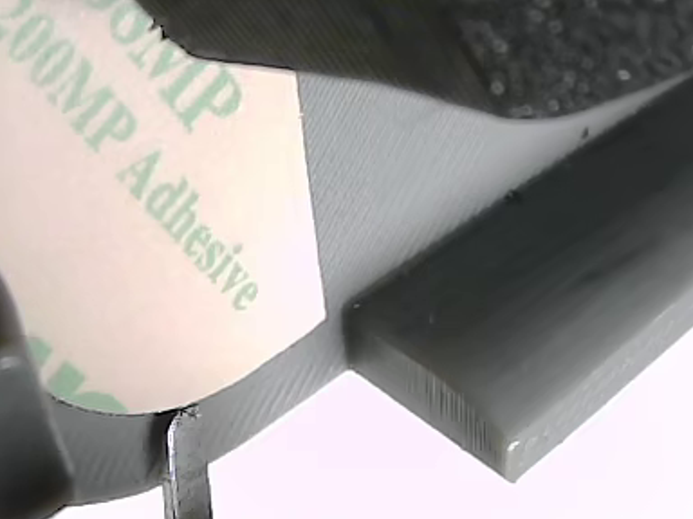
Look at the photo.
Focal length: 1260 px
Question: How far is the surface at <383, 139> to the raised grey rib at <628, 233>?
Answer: about 30 mm

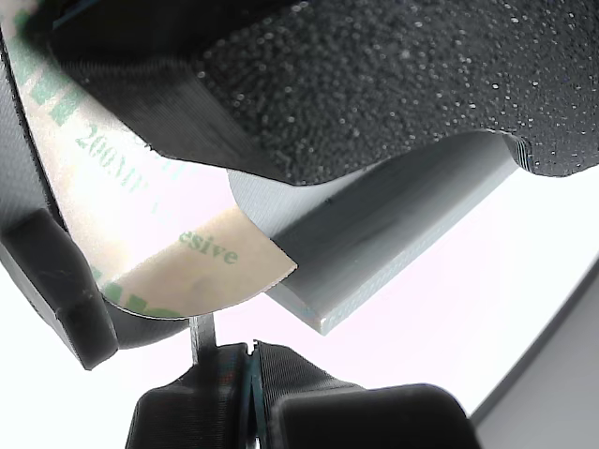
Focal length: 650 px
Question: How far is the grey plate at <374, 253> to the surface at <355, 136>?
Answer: about 62 mm

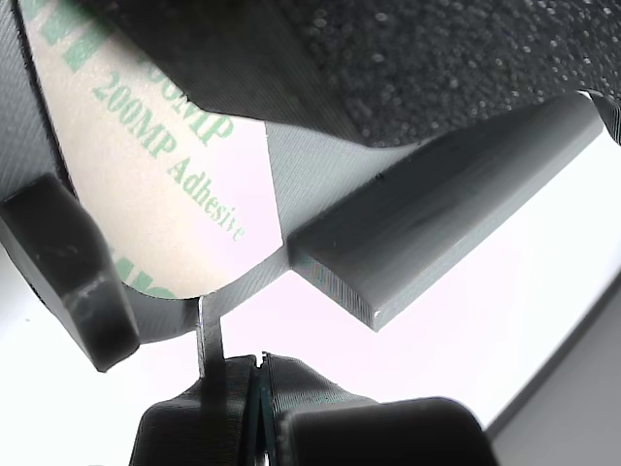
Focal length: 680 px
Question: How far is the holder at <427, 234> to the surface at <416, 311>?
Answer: about 192 mm

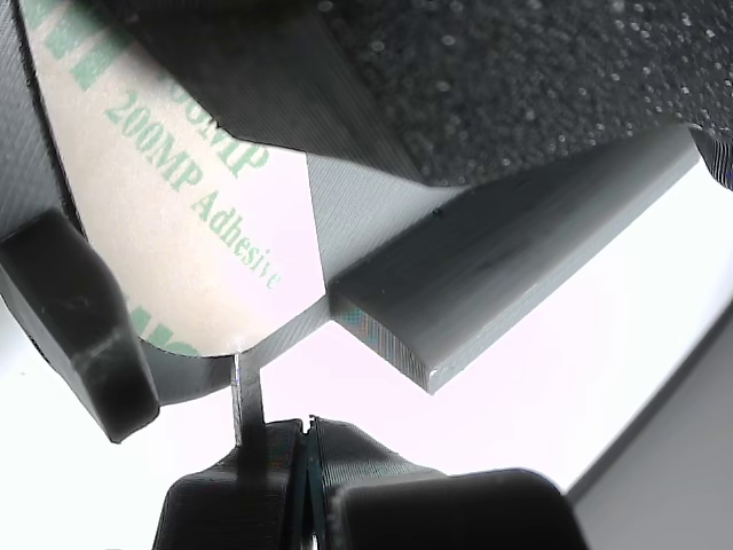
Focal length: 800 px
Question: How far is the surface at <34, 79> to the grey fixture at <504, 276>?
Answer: about 78 mm

